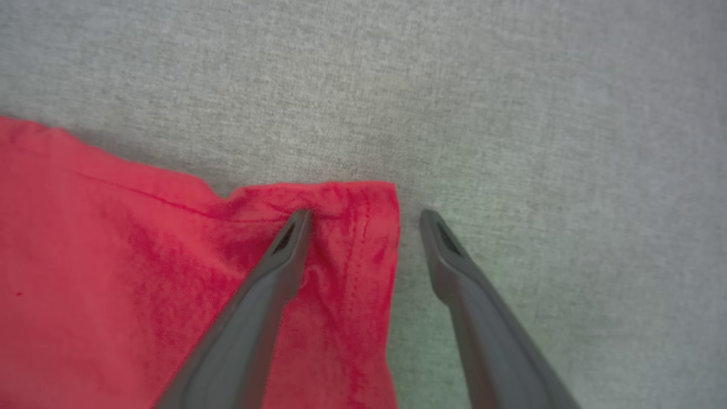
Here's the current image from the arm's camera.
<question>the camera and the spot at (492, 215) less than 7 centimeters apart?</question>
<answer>no</answer>
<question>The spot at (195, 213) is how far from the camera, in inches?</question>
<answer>Estimated at 3.5 inches.</answer>
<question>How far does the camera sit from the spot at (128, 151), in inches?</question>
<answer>The spot at (128, 151) sits about 3.7 inches away.</answer>
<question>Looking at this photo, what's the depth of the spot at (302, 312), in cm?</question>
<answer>9.7 centimeters or so.</answer>
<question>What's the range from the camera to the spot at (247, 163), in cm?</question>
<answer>It's roughly 9.7 centimeters from the lens.</answer>
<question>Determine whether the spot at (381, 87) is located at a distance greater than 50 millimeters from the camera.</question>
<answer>yes</answer>
